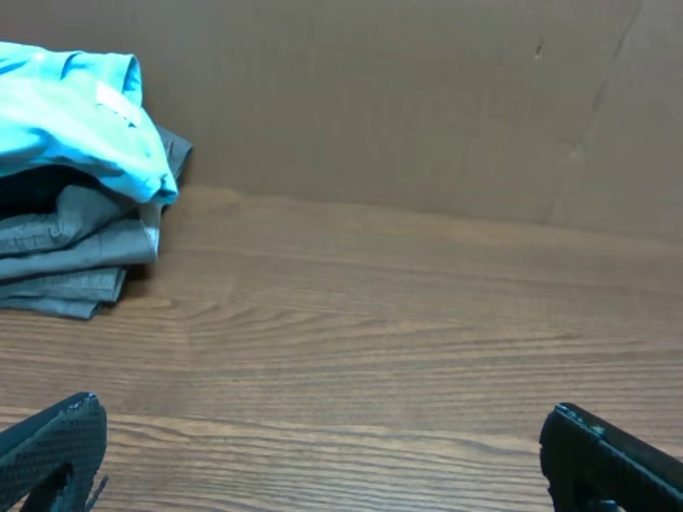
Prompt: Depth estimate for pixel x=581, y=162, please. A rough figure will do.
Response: about 617mm

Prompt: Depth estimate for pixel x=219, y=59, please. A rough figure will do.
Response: about 517mm

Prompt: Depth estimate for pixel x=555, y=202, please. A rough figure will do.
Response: about 645mm

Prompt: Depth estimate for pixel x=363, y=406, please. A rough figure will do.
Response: about 320mm

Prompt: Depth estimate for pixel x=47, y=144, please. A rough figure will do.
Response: about 318mm

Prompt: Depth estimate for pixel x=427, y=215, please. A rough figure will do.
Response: about 622mm

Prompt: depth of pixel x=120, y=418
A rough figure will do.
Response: about 279mm

